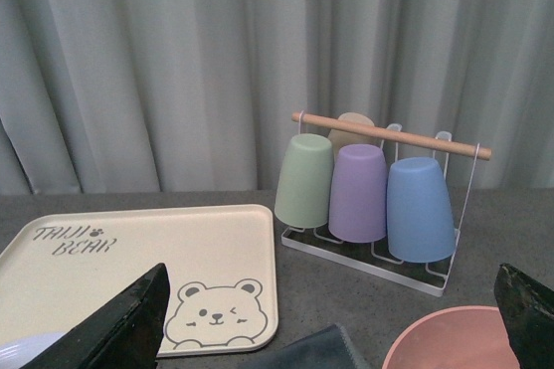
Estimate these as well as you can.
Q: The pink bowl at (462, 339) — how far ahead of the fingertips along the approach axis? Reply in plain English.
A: Around 16.1 cm to go.
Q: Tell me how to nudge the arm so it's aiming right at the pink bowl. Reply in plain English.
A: 14.5 cm to the right and 22.8 cm down, then it's aligned.
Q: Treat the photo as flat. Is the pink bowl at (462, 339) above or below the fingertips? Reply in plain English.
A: The pink bowl at (462, 339) appears below the fingertips in the photo.
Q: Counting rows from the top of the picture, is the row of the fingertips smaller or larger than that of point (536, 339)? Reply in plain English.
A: The row number is smaller for the fingertips.
